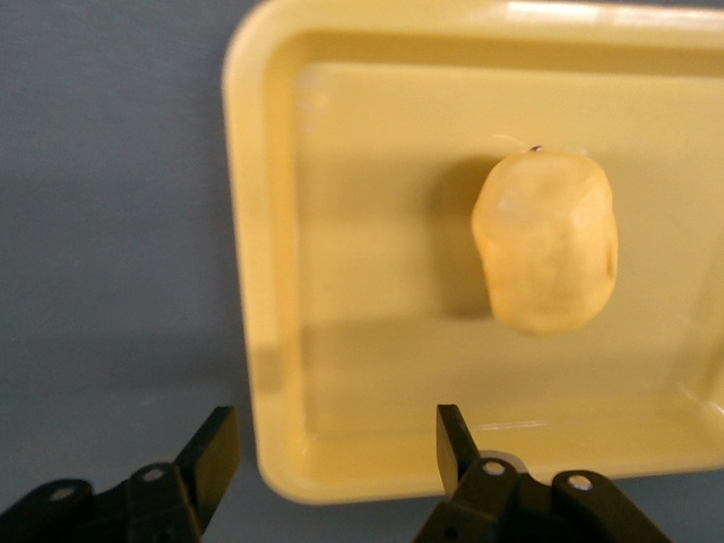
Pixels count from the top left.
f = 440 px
Q1. Which direction, right or left, would a camera pan that heads away from the potato?
A1. left

Q2. To centre the potato by extending the frame, which side should I extend, right or left?
A2. right

